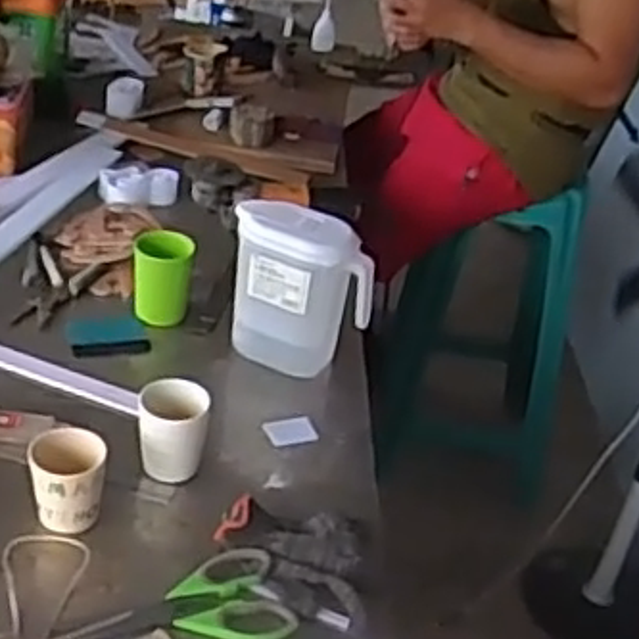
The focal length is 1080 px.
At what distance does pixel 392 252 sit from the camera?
2.21 metres

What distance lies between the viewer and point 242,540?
105.8 centimetres

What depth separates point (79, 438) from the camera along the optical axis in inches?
40.85

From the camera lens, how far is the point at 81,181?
167.7 centimetres

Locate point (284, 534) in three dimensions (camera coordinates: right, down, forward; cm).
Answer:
(-3.5, 21.7, 107.5)

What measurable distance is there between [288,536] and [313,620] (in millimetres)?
108

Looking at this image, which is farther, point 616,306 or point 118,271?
point 616,306

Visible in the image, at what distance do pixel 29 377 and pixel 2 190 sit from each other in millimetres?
478

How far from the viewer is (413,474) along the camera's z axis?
219.0 cm

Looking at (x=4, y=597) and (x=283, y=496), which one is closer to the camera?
(x=4, y=597)

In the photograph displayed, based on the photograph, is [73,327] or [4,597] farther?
[73,327]

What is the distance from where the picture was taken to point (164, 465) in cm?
111.9

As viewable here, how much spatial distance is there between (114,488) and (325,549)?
0.23 metres

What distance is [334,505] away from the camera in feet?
3.76

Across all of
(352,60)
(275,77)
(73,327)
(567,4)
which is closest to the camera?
(73,327)

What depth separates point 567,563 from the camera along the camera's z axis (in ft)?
6.85

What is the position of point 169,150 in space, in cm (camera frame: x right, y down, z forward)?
(-25.4, -28.5, 183.1)

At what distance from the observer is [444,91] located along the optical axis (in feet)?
6.81

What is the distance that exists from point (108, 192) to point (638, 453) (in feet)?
3.48

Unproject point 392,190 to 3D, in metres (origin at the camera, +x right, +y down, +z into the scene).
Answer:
(0.145, -0.256, 2.183)

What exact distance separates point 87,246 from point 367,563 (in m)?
0.69

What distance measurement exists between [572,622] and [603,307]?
629 mm

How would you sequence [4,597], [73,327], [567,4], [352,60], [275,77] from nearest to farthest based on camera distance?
[4,597] < [73,327] < [567,4] < [275,77] < [352,60]
